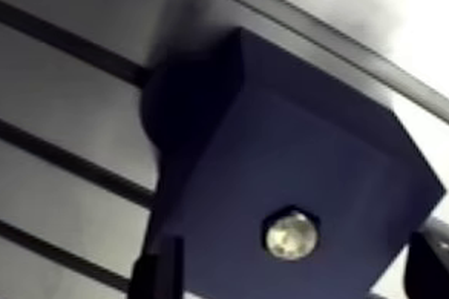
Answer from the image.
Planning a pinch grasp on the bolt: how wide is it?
Close to 0.7 inches.
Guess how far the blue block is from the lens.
I'd say 6.8 inches.
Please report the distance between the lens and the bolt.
It's roughly 7.2 inches from the lens.
